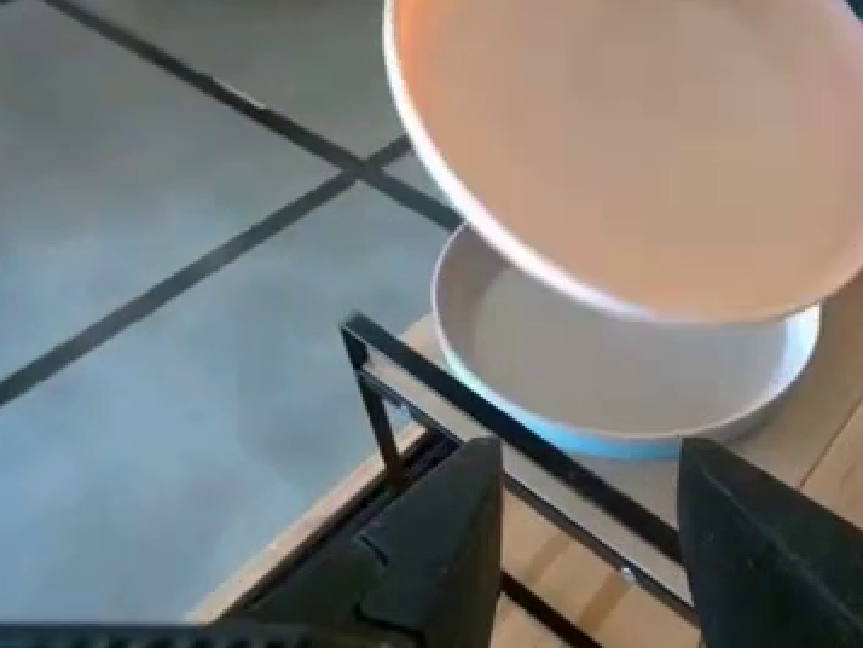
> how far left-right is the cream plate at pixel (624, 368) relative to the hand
right 3.5 cm
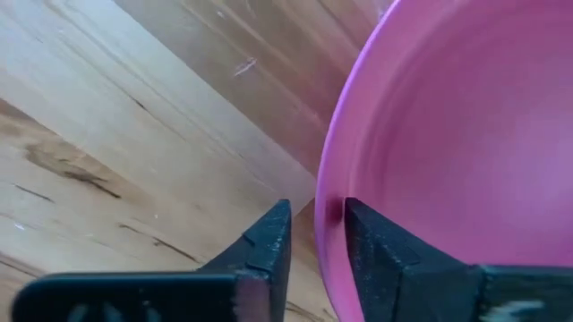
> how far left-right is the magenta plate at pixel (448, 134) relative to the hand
right 4.9 cm
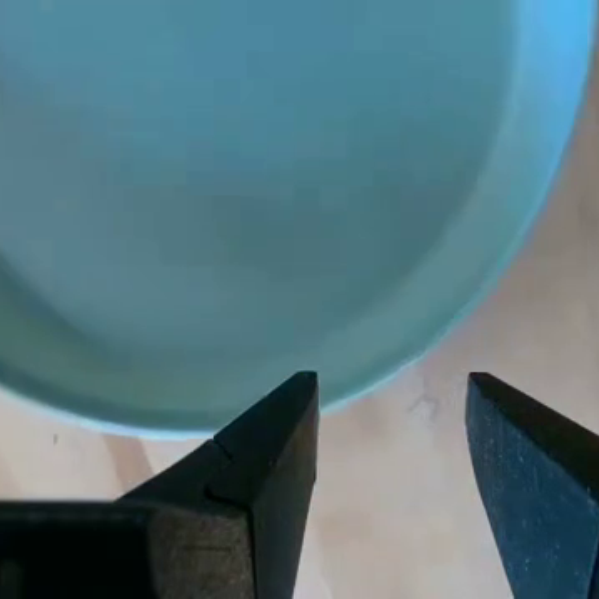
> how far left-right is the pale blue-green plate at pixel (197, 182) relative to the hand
left 4.9 cm
